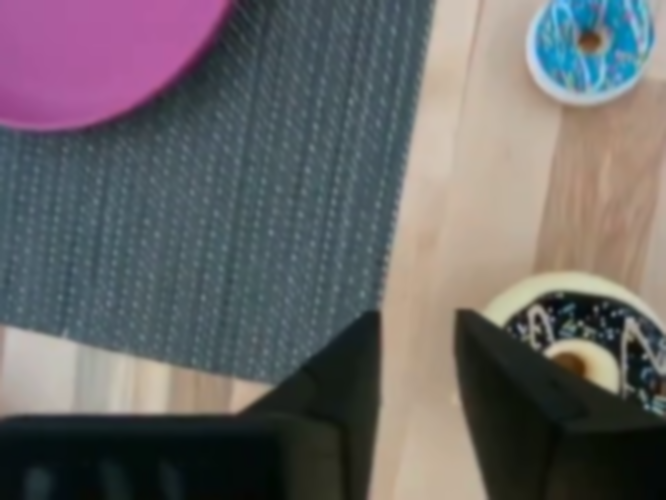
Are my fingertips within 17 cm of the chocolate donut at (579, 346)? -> yes
